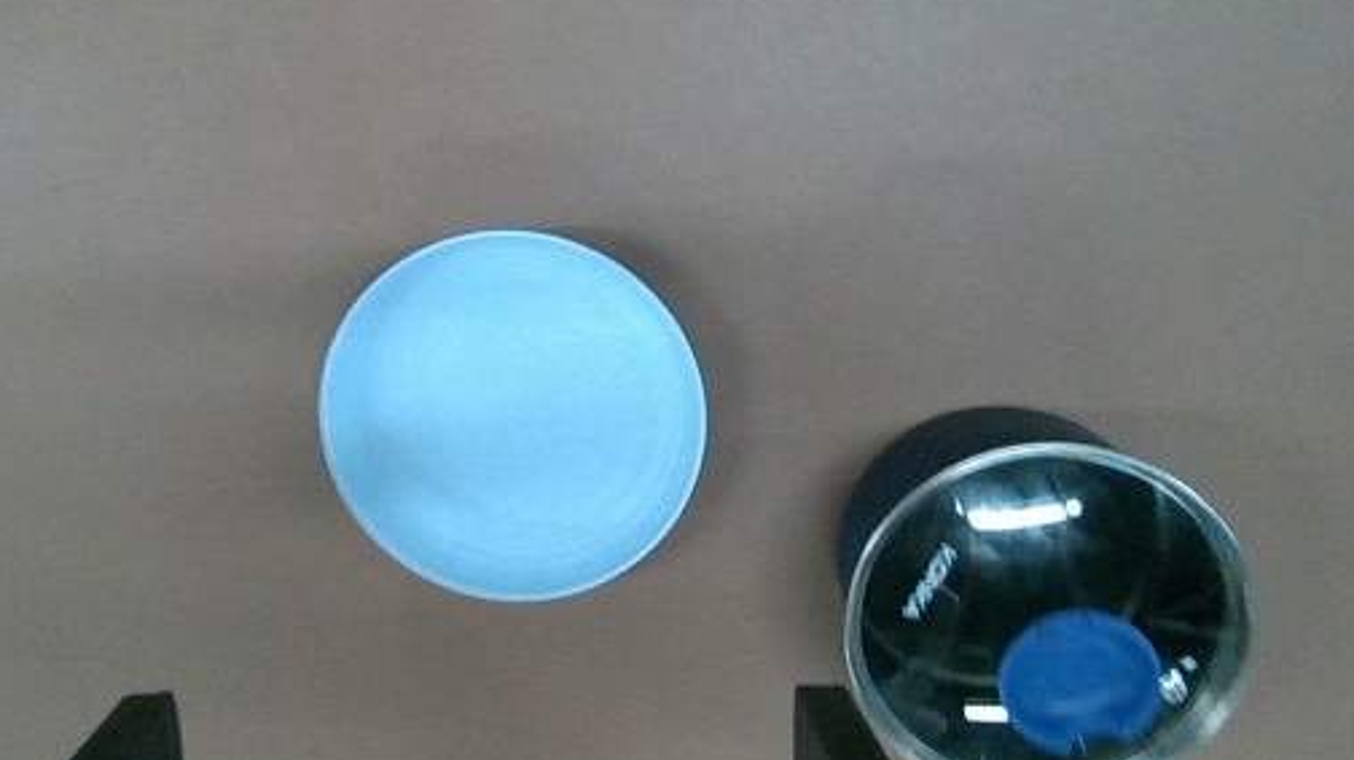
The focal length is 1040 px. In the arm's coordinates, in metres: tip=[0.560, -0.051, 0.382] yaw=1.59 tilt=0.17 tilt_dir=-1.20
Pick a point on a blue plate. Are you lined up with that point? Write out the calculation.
Blue plate: pixel (511, 404)
Where the gripper would land: (643, 322)
Gap right in the picture: about -0.069 m
Gap up in the picture: about -0.046 m
Picture right, in the arm's axes = (cos(yaw), sin(yaw)) = (cos(1.59), sin(1.59)) = (-0.019, 1.000)
Picture up, in the arm's axes = (-sin(yaw), cos(yaw)) = (-1.000, -0.019)
Move = gap right * picture right + gap up * picture up = -0.069 * (-0.019, 1.000) + (-0.046) * (-1.000, -0.019) = (0.047, -0.068) m
New position = tip + move = (0.560, -0.051) + (0.047, -0.068) = (0.607, -0.119) m
Distance to move = sqrt(0.047^2 + (-0.068)^2) = 0.083 m
Lined up (within 0.02 m)? 0.083 >= 0.02, so no
